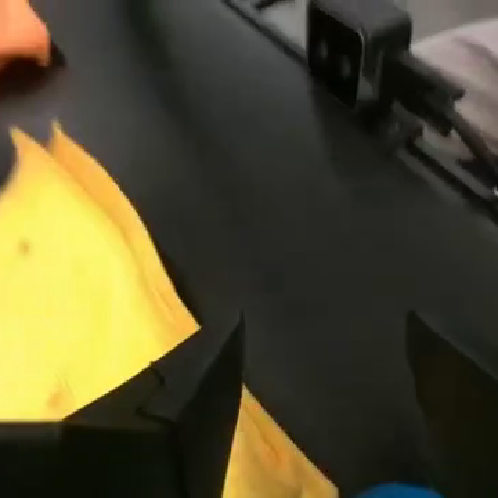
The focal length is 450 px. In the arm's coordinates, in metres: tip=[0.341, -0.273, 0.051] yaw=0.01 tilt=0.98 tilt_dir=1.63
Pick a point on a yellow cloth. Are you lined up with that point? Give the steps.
Yellow cloth: pixel (11, 311)
Going straight down, the gripper lands at: (330, 407)
Gap right in the picture: about -0.134 m
Gap up in the picture: about 0.042 m
Picture right, in the arm's axes = (cos(yaw), sin(yaw)) = (cos(0.01), sin(0.01)) = (1.000, 0.010)
Picture up, in the arm's axes = (-sin(yaw), cos(yaw)) = (-0.010, 1.000)
Move = gap right * picture right + gap up * picture up = -0.134 * (1.000, 0.010) + 0.042 * (-0.010, 1.000) = (-0.134, 0.041) m
Target = tip + move = (0.341, -0.273) + (-0.134, 0.041) = (0.207, -0.232) m
Distance to move = sqrt((-0.134)^2 + 0.041^2) = 0.140 m
Lined up (within 0.02 m)? 0.140 >= 0.02, so no
